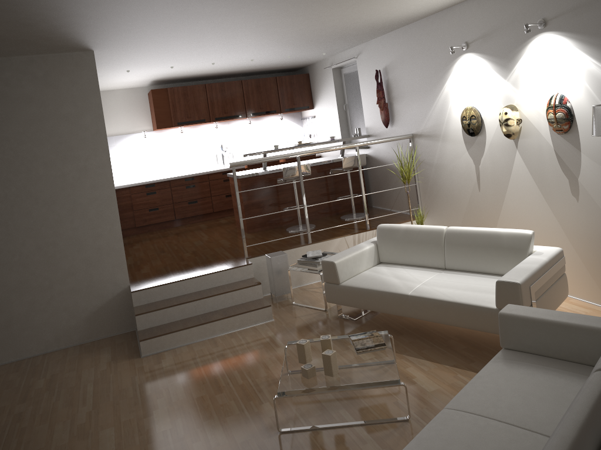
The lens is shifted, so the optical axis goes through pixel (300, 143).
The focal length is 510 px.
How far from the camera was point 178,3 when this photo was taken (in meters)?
3.74

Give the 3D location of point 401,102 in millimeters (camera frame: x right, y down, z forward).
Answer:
(1269, -513, 6478)

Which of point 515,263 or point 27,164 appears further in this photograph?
point 27,164

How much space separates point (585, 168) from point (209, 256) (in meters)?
3.91

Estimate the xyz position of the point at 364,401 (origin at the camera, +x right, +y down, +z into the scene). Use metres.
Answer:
(0.41, 1.65, 3.27)

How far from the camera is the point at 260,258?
561 centimetres

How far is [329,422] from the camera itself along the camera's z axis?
3.10m

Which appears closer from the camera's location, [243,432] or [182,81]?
[243,432]

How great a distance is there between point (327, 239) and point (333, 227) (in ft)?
0.56

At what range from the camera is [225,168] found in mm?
8507

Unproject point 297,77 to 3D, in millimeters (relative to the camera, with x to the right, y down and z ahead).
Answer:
(-56, -1143, 8982)

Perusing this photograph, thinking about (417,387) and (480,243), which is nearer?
(417,387)

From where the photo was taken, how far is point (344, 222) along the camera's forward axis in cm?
670

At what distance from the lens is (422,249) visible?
458cm

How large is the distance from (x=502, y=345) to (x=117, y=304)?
145 inches

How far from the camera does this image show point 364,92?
7327mm

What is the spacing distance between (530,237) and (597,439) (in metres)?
2.34

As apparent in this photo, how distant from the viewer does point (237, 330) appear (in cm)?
474

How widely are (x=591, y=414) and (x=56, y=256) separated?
180 inches

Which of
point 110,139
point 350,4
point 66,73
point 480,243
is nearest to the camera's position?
point 480,243

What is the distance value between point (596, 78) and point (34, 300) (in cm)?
522

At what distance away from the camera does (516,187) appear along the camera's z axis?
191 inches

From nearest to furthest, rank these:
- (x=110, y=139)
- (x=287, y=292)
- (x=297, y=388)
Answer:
1. (x=297, y=388)
2. (x=287, y=292)
3. (x=110, y=139)
